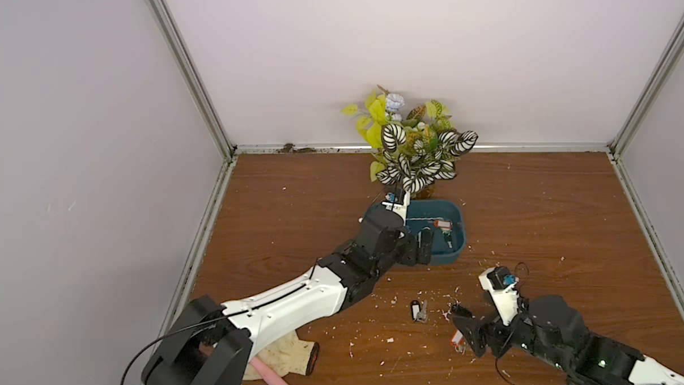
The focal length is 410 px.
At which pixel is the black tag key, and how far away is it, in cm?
(418, 311), 91.4 cm
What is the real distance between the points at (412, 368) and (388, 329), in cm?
9.6
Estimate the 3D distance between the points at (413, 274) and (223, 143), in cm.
70.6
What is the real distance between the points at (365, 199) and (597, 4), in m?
0.745
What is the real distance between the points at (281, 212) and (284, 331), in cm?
62.1
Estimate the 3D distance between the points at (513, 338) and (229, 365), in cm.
44.1
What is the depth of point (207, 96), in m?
1.127
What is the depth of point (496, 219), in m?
1.080
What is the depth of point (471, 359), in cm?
85.0
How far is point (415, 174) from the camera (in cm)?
89.5
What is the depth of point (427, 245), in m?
0.779
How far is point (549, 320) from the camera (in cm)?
58.9
